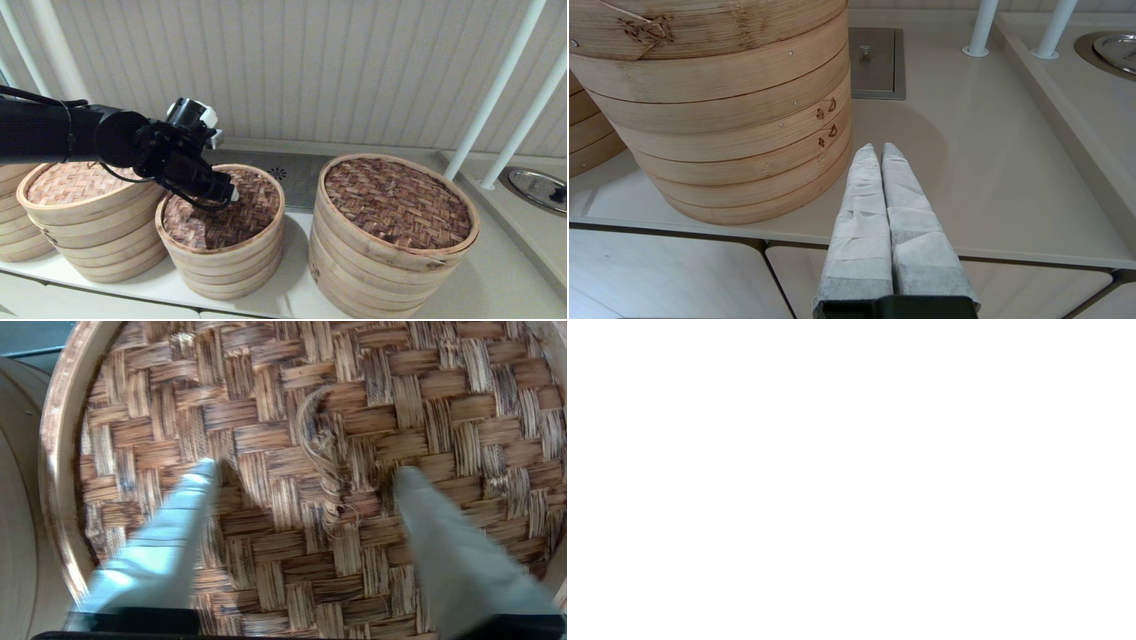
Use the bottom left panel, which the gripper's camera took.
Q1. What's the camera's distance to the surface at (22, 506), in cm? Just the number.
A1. 14

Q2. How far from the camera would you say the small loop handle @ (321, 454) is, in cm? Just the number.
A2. 14

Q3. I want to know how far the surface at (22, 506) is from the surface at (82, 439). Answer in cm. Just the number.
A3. 4

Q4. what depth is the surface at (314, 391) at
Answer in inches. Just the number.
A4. 5

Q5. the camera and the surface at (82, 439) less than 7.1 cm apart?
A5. no

